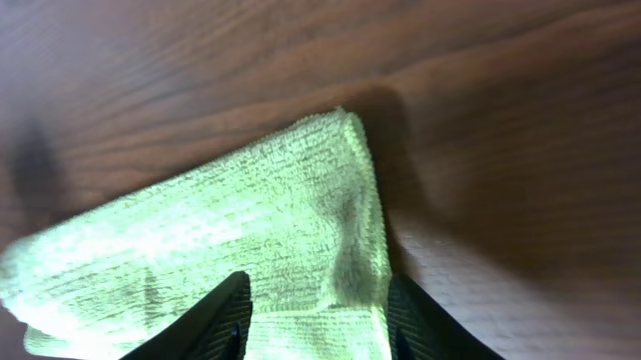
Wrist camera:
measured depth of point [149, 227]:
178 millimeters
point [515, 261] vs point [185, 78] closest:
Point [515, 261]
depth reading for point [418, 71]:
129 millimeters
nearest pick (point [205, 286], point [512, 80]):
Point [512, 80]
